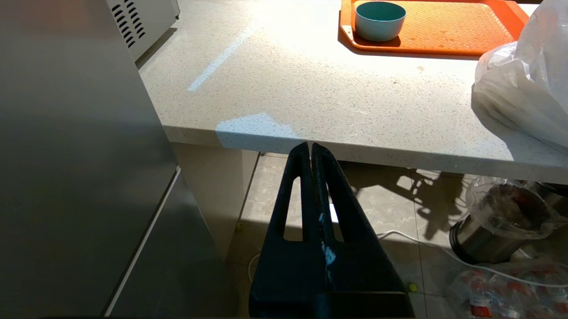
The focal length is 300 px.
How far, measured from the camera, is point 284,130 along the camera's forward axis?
1.406ft

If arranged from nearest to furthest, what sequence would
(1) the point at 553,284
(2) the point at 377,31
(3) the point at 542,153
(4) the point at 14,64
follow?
1. (4) the point at 14,64
2. (3) the point at 542,153
3. (2) the point at 377,31
4. (1) the point at 553,284

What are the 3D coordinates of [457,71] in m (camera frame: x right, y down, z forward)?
(0.286, -0.146, 0.496)

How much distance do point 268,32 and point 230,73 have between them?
0.513 feet

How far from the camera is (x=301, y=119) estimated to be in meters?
0.442

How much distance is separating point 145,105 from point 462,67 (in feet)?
1.628

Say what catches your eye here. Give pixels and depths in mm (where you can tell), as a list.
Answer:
- refrigerator (60, 156): 258 mm
- vented silver box (137, 18)

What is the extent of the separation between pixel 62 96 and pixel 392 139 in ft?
1.217

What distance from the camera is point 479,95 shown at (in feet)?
1.469

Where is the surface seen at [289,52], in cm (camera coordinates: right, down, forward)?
(0.9, -20.2, 56.6)

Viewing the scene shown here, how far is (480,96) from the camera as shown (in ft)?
1.462

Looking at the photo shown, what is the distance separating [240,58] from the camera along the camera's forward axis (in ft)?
1.849

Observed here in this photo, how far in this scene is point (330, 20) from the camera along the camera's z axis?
651mm

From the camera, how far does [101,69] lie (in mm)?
296

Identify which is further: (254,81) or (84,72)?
(254,81)

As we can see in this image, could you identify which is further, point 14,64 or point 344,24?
point 344,24

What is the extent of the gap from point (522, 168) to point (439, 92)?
0.509ft

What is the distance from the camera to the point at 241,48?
587 millimetres
